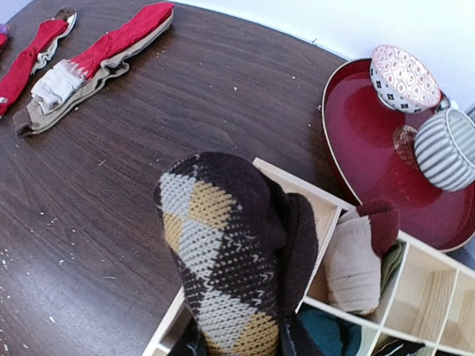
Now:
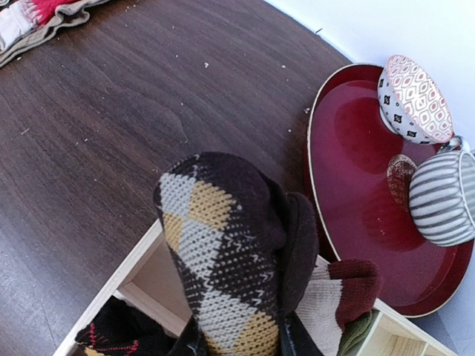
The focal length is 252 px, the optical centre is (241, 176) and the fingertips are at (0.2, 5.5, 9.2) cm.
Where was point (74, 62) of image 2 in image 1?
[129, 104]
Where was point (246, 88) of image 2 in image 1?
[269, 100]
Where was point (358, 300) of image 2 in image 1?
[385, 230]
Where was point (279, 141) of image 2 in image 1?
[303, 134]
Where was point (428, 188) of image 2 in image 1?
[427, 145]
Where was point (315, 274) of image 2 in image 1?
[347, 216]
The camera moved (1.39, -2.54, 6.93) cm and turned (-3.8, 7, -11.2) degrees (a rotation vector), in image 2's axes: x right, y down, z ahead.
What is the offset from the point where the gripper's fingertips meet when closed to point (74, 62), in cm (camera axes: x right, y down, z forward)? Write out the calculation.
In image 1: (129, 104)
Lens distortion: too large to triangulate
Depth ~ 20.3 cm
Right of the camera ~ -17.2 cm
Down from the camera ~ -11.7 cm
Offset = (right, down, depth) - fingertips = (-17.2, -11.7, 20.3) - (0.2, 5.5, 9.2) = (-17.4, -17.2, 11.1) cm
Between the fingers? no
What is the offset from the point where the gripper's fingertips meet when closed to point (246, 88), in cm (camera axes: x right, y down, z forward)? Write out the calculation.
In image 1: (269, 100)
Lens distortion: small
Corrected for the turn = (269, 100) rotated by (3.8, -7, 11.2) degrees = (255, 86)
Disparity in x = 255 - 246 = 9 px, too small to triangulate
Depth ~ 23.7 cm
Right of the camera ~ 0.5 cm
Down from the camera ~ -8.6 cm
Offset = (right, down, depth) - fingertips = (0.5, -8.6, 23.7) - (0.2, 5.5, 9.2) = (0.3, -14.1, 14.5) cm
Between the fingers? no
